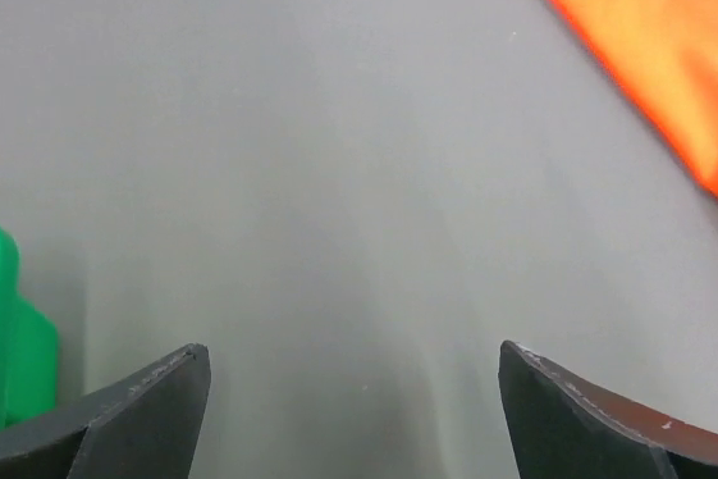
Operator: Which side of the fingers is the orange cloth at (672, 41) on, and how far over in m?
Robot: right 0.158 m
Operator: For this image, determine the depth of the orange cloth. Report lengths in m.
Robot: approximately 0.244 m
